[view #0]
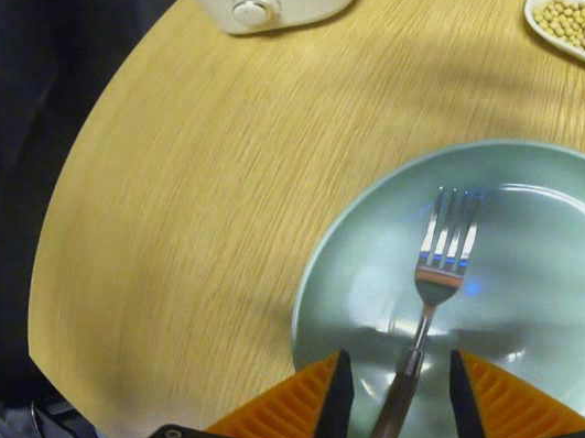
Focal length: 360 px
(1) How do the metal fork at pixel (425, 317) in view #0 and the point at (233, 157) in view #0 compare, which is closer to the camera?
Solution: the metal fork at pixel (425, 317) in view #0
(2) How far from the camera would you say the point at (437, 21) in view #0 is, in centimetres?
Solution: 21.6 cm
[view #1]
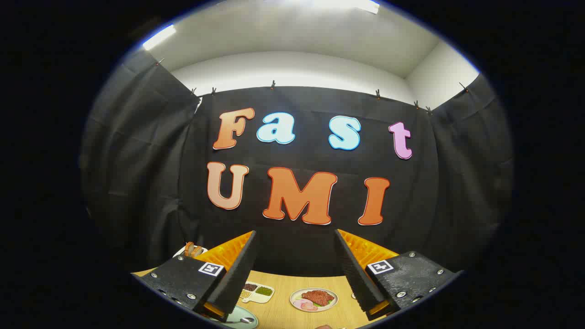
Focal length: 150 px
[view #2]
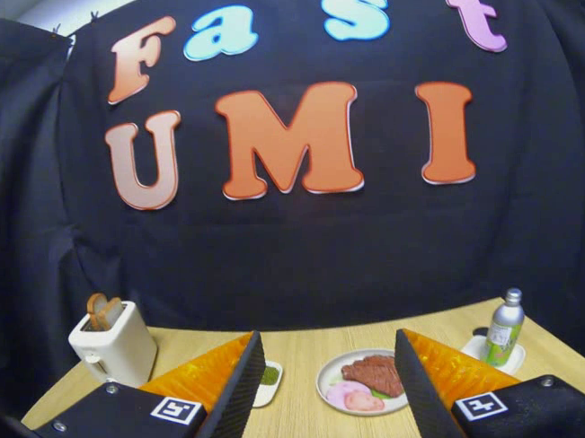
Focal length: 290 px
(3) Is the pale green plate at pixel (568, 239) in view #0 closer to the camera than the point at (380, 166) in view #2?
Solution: yep
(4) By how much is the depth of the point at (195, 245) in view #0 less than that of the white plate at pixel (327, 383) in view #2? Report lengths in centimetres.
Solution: 23.5 cm
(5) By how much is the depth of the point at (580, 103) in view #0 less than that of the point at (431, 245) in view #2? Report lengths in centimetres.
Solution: 55.2 cm
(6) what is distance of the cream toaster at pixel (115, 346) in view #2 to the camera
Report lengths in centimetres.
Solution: 45.4 cm
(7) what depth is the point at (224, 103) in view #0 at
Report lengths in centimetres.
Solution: 27.0 cm
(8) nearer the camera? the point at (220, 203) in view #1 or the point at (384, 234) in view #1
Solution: the point at (384, 234) in view #1
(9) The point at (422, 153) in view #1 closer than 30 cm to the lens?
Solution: nope
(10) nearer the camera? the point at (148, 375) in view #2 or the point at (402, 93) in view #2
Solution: the point at (148, 375) in view #2
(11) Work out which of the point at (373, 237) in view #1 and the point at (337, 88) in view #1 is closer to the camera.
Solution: the point at (373, 237) in view #1
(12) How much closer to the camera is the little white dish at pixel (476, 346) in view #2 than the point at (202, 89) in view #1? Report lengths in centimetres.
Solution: 53.8 cm
